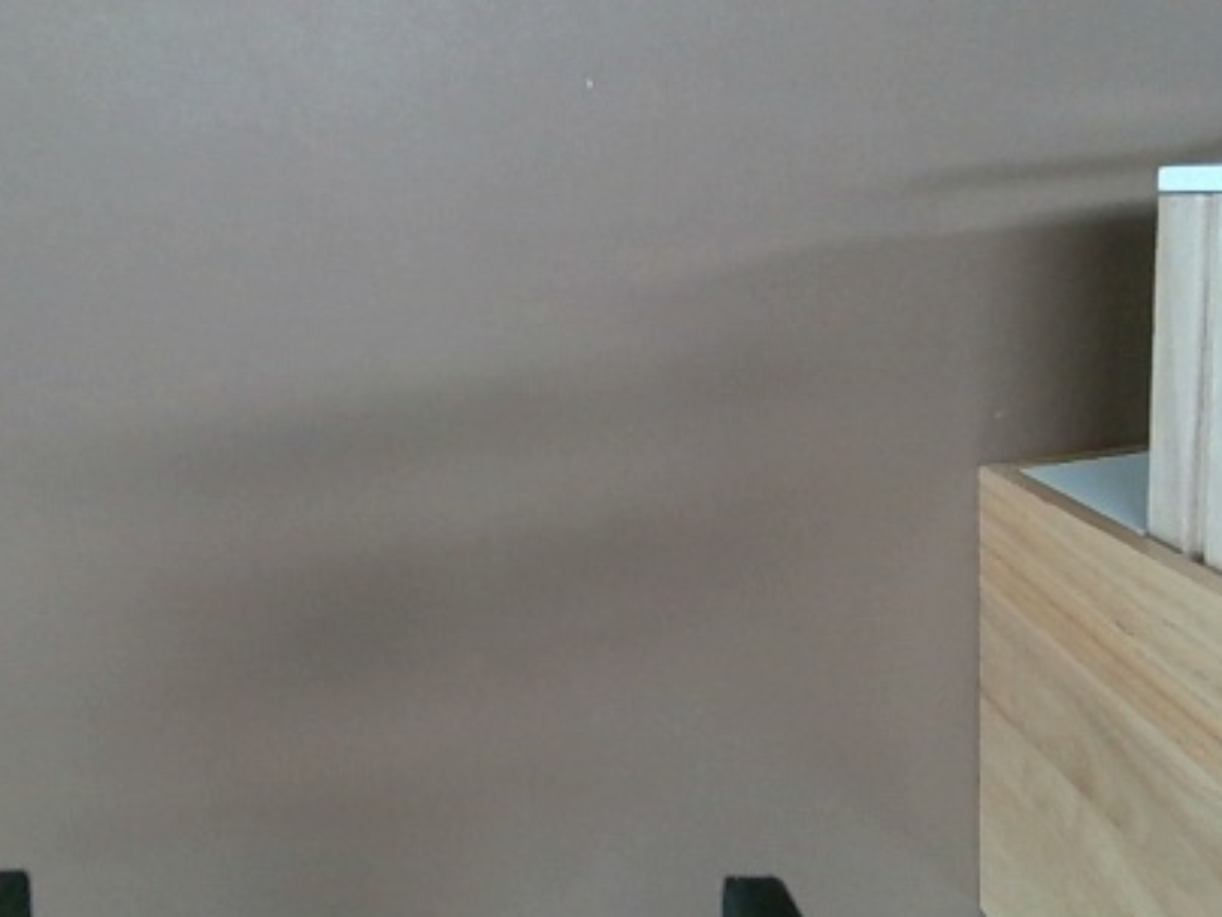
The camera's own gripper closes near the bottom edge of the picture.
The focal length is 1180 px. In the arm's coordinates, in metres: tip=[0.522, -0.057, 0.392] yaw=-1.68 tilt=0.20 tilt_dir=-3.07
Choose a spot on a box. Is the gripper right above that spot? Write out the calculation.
Box: at (1193, 739)
Where the gripper would land: (399, 353)
Gap right in the image: about 0.291 m
Gap up in the image: about -0.118 m
Image right, in the arm's axes = (cos(yaw), sin(yaw)) = (cos(-1.68), sin(-1.68)) = (-0.109, -0.994)
Image up, in the arm's axes = (-sin(yaw), cos(yaw)) = (0.994, -0.109)
Move = gap right * image right + gap up * image up = 0.291 * (-0.109, -0.994) + (-0.118) * (0.994, -0.109) = (-0.149, -0.276) m
Goal = tip + move = (0.522, -0.057) + (-0.149, -0.276) = (0.373, -0.333) m
Length of the move = sqrt((-0.149)^2 + (-0.276)^2) = 0.314 m
Lined up (within 0.02 m)? 0.314 >= 0.02, so no
